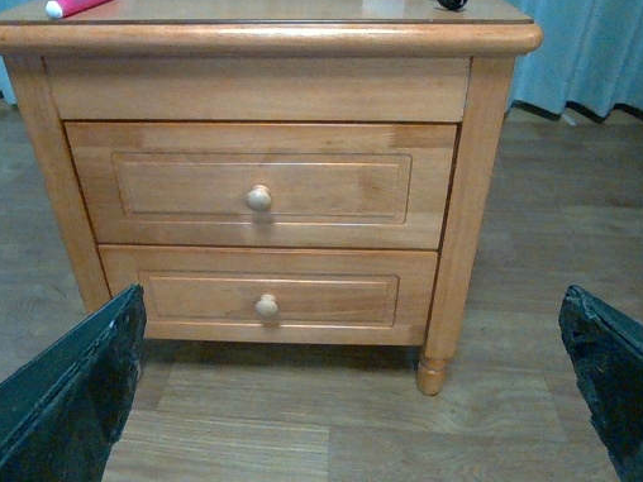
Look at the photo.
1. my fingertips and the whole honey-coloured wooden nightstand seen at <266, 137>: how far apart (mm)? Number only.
384
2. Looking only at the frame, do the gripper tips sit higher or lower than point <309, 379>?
Higher.
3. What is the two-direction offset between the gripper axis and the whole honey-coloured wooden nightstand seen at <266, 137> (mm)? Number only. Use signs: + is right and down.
[-43, 130]
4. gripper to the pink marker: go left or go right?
left
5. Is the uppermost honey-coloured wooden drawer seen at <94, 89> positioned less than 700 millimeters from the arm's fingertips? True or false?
True.
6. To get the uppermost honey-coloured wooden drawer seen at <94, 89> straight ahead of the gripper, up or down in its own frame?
down
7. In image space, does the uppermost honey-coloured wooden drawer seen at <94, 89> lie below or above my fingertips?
Above.
